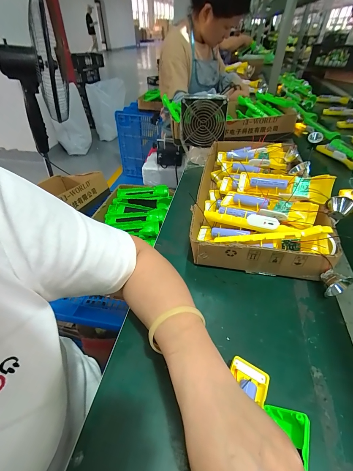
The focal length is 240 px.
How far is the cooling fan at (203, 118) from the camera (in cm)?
65.0
